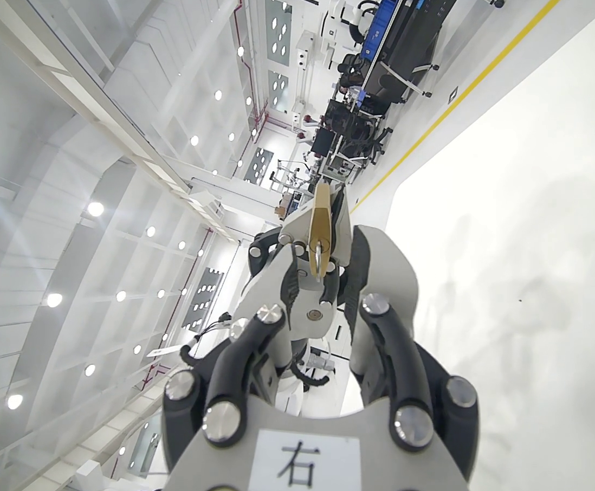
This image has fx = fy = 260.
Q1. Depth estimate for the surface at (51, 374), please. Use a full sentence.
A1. The z-distance from the camera to the surface at (51, 374) is 3.3 m.

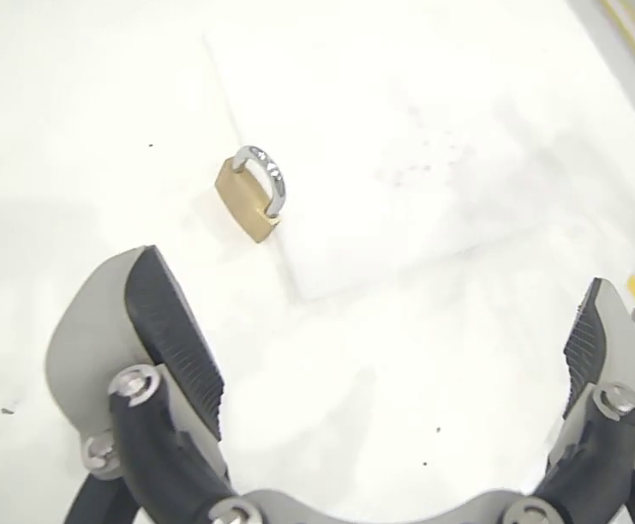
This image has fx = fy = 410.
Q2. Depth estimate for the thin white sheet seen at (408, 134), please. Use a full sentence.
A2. The z-distance from the camera to the thin white sheet seen at (408, 134) is 0.3 m.

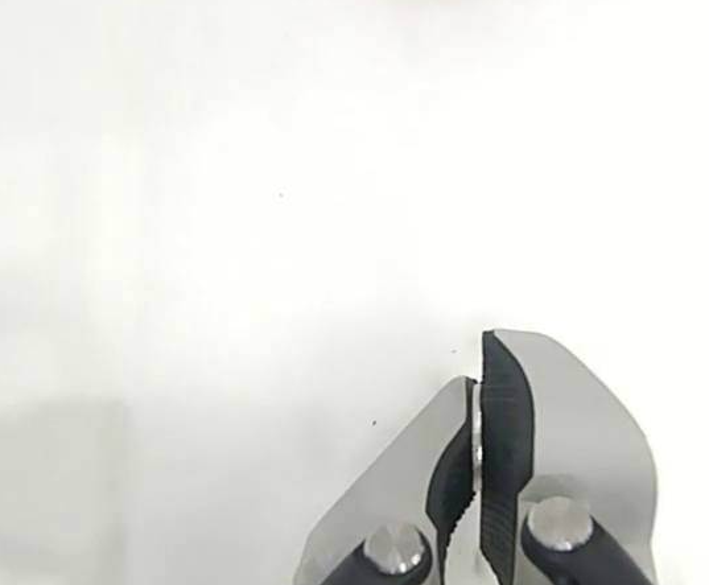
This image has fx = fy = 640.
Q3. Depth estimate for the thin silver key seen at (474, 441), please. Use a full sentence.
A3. The z-distance from the camera to the thin silver key seen at (474, 441) is 0.1 m.

